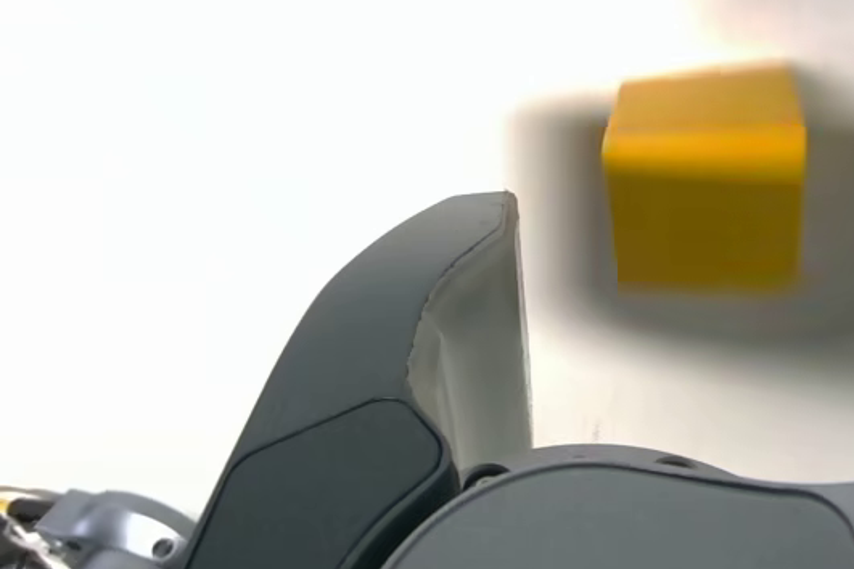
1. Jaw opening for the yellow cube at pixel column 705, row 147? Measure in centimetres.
About 3.9 centimetres.
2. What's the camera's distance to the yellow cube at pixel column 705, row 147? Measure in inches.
About 5.0 inches.
